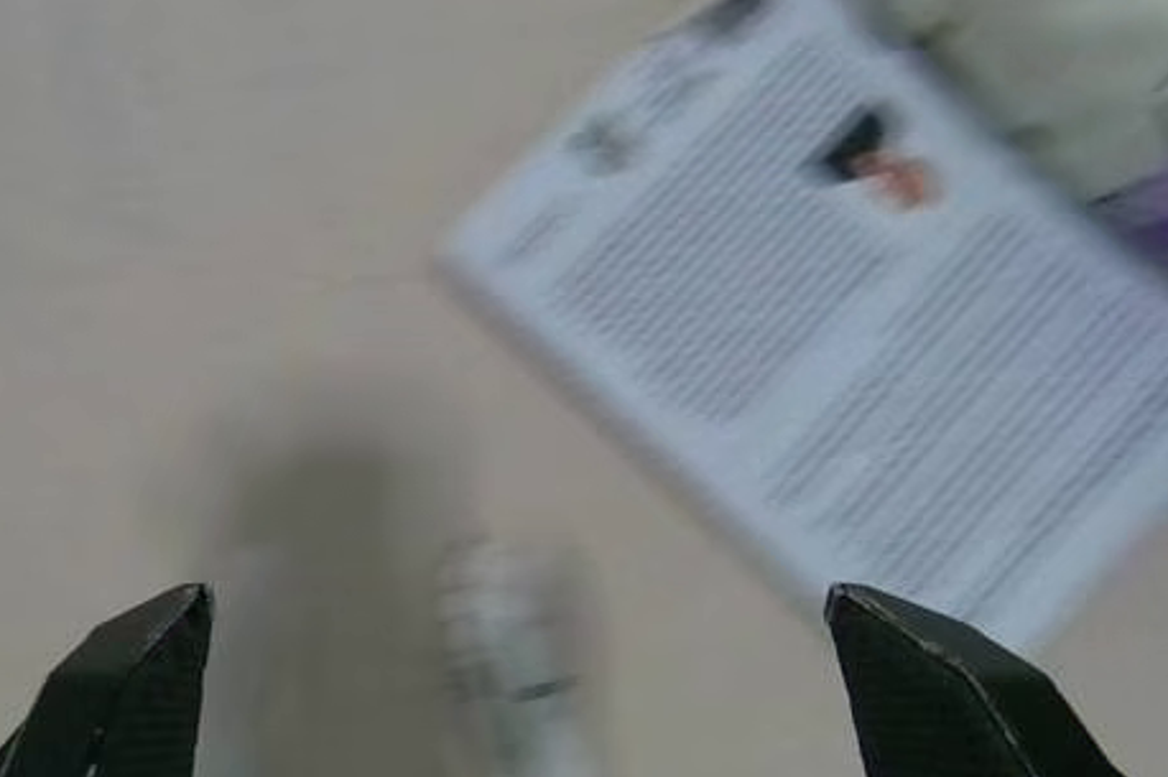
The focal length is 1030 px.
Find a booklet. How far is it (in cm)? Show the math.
Pixel: (878, 347)
Endpoints: (611, 73), (1112, 557)
Size in the image = sqrt((1112 - 611)**2 + (557 - 73)**2) = 697 px
Physical size ~ 20.2 cm
Distance = focal length * physical size / size in the image = 1030 * 20.2 / 697 = 29.9 cm
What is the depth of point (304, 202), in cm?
31.2
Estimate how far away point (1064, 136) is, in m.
0.259
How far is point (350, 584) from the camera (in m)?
0.291
